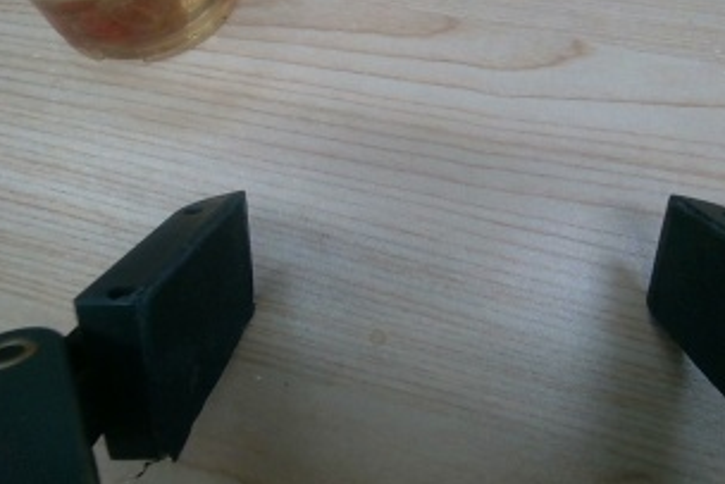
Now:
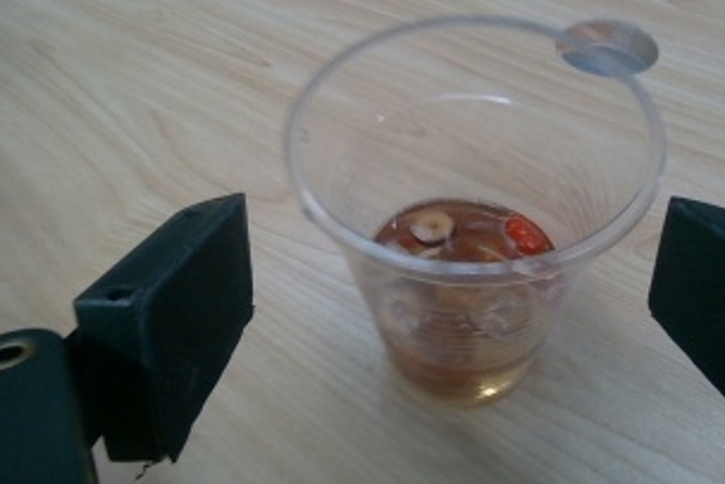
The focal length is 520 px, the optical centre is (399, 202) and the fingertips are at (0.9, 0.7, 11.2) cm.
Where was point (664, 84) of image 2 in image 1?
out of view
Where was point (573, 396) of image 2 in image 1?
[281, 14]
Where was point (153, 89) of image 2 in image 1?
out of view
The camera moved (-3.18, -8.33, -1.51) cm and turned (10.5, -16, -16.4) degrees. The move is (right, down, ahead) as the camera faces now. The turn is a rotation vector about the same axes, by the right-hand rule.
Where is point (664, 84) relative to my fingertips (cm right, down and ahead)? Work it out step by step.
Match in image 1: out of view, so can't triangulate
Estimated depth ≈ 24.2 cm
Right of the camera = (x - centre x) × depth / focal length = (664 - 399) × 24.2 / 520 = 12.3 cm
Down from the camera = (y - centre y) × depth / focal length = (84 - 202) × 24.2 / 520 = -5.5 cm
From the fingertips = (right, down, depth) - fingertips = (12.3, -5.5, 24.2) - (0.9, 0.7, 11.2) = (11.4, -6.2, 13.0) cm
Would the fingertips close on that exact spot? no
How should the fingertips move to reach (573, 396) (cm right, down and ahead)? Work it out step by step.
Match in image 1: (281, 14)
Lens distortion: small
Corrected for the turn = (281, 14) rotated by (-10.5, 16, 16.4) degrees = (470, 113)
Disparity in y = 113 - 396 = -283 px
Pixels from centre = 113 - 202 = -89 px
Depth = (focal length × move down - pixels from centre × move ahead) / disparity = (520 × (-8.33) - (-89) × (-1.51)) / (-283) = (-4331.6 - 134.39) / (-283) = -4465.99 / (-283) = 15.8 cm
Right of the camera = (x - centre x) × depth / focal length = (573 - 399) × 15.8 / 520 = 5.3 cm
Down from the camera = (y - centre y) × depth / focal length = (396 - 202) × 15.8 / 520 = 5.9 cm
From the fingertips = (right, down, depth) - fingertips = (5.3, 5.9, 15.8) - (0.9, 0.7, 11.2) = (4.4, 5.2, 4.6) cm
Would the fingertips close on that exact spot? no
